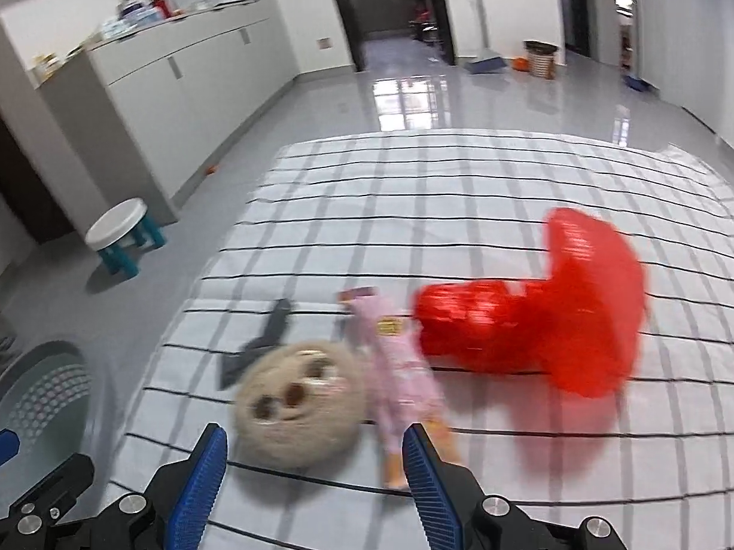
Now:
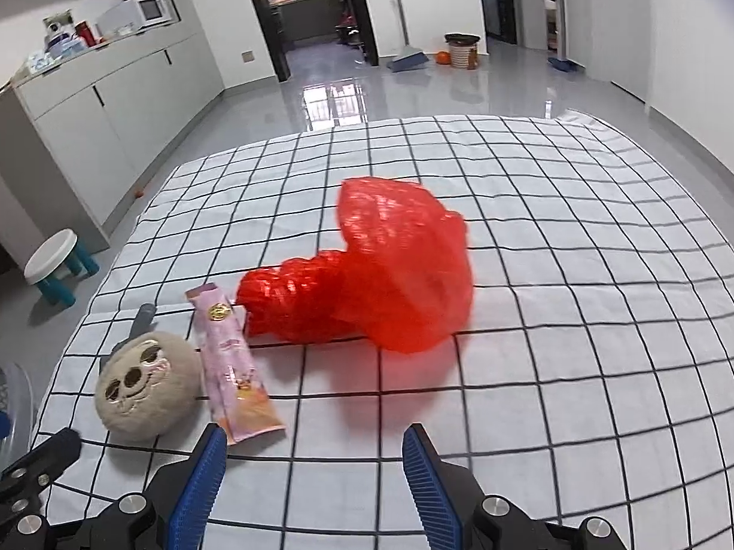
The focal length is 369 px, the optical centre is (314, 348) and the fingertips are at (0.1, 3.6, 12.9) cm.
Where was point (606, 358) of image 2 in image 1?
[726, 416]
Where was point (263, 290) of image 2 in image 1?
[453, 310]
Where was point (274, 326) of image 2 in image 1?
[462, 351]
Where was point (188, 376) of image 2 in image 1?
[364, 400]
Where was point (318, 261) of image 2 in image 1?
[518, 286]
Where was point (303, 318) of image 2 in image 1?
[498, 349]
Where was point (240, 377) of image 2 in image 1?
[428, 407]
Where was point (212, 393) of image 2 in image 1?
[381, 419]
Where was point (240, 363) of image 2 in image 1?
[423, 389]
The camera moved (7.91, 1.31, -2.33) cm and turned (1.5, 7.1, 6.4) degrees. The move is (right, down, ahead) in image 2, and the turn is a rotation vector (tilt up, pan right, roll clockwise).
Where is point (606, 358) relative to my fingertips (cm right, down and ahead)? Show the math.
In image 1: (726, 416)
Lens distortion: too large to triangulate
Depth by eye ≈ 17.6 cm
Right of the camera ≈ 18.2 cm
Down from the camera ≈ 0.6 cm
From the fingertips = (right, down, depth) − fingertips = (18.2, 0.6, 17.6) − (0.1, 3.6, 12.9) = (18.1, -3.0, 4.7) cm
Is that point where the fingertips would close? no
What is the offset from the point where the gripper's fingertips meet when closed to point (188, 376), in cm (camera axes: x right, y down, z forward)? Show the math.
In image 1: (364, 400)
Lens distortion: small
Corrected for the turn = (364, 400) rotated by (-1.5, -7.1, -6.4) degrees = (324, 406)
Parallax in x = 324 − 188 = 136 px
Pixels from centre = 324 − 314 = 10 px
Depth = (focal length × move right − pixels from centre × move ahead) / parallax = (369 × 7.91 − 10 × (-2.33)) / 136 = (2918.79 − (-23.3)) / 136 = 2942.09 / 136 = 21.6 cm
Right of the camera ≈ -7.7 cm
Down from the camera ≈ 1.7 cm
From the fingertips = (right, down, depth) − fingertips = (-7.7, 1.7, 21.6) − (0.1, 3.6, 12.9) = (-7.8, -1.9, 8.7) cm
Is that point where the fingertips would close? no
